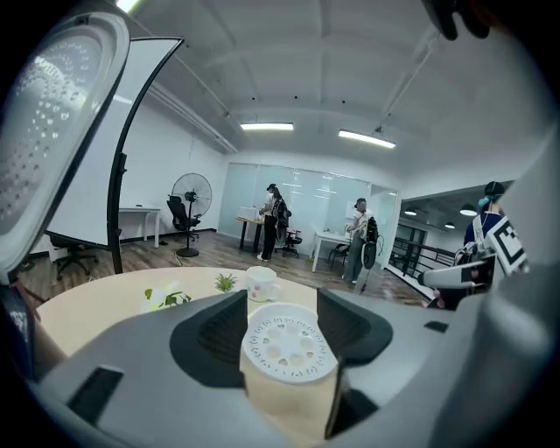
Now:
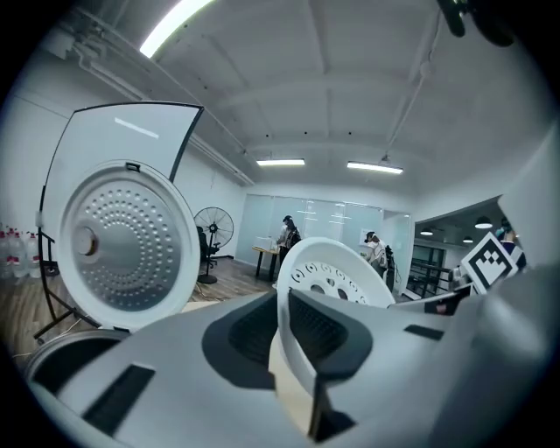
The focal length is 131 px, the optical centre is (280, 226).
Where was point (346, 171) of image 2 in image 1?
[337, 140]
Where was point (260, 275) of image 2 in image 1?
[244, 246]
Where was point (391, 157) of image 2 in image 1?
[385, 129]
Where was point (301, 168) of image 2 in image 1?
[289, 134]
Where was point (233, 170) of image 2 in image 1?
[214, 135]
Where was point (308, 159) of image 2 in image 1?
[297, 124]
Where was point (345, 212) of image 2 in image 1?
[332, 185]
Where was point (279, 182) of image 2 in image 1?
[265, 150]
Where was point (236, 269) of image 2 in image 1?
[219, 241]
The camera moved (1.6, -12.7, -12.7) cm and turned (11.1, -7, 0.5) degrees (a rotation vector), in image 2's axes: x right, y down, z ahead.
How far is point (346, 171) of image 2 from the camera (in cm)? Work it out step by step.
Same point in image 1: (337, 140)
Lens distortion: too large to triangulate
Estimated depth ~ 363.7 cm
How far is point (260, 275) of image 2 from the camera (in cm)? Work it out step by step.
Same point in image 1: (244, 246)
Lens distortion: small
With the camera's turn undone = (244, 246) rotated by (-11.1, 7, -0.5) degrees = (260, 272)
Shift in y = 272 - 275 = -3 px, too small to triangulate
Estimated depth ~ 335.4 cm
